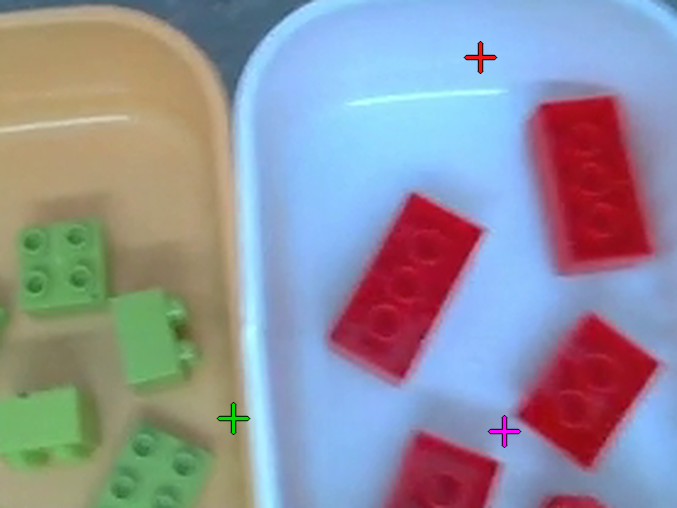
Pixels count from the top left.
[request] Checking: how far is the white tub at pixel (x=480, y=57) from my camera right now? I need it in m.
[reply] approx. 0.368 meters
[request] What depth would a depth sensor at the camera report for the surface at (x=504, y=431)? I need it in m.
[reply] approx. 0.351 meters
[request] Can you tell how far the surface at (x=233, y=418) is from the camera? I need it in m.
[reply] approx. 0.350 meters
